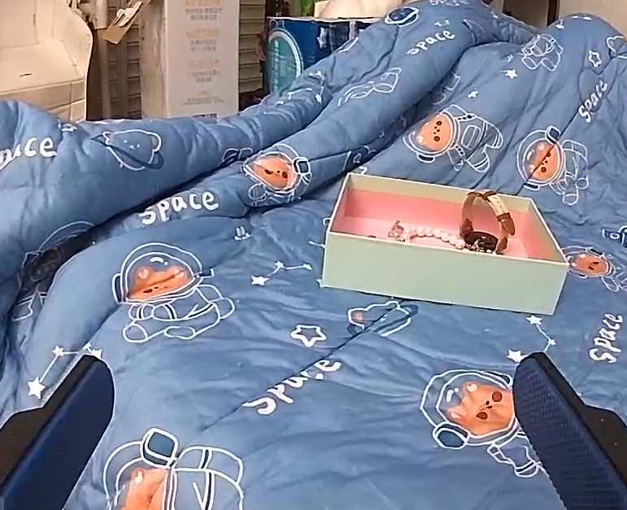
What is the true 3D distance from the tall white carton at <195, 31> to the blue space-print quilt at <354, 421> (centimetres)? Roughly is fine.
roughly 61 cm
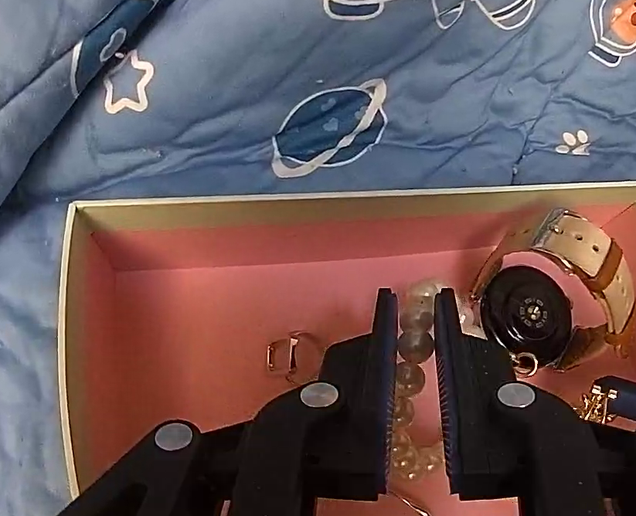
What is the true 3D distance from the pink-lined box at <167, 292> to the spot at <377, 256> (centimetres)? Roughly is fine.
roughly 7 cm
